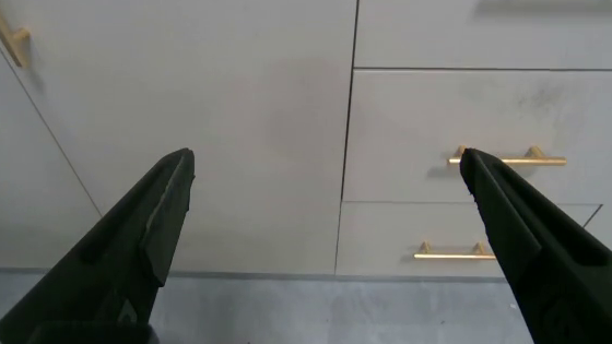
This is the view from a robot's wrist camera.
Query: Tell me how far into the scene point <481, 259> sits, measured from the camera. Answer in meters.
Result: 0.574 m
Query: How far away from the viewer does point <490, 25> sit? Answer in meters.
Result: 0.335 m
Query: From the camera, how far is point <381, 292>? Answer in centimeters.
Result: 72.2 cm
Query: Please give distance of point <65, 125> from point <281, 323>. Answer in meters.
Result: 0.509 m
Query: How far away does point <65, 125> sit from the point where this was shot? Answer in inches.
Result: 17.1 in
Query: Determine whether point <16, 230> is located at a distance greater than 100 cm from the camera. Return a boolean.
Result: false
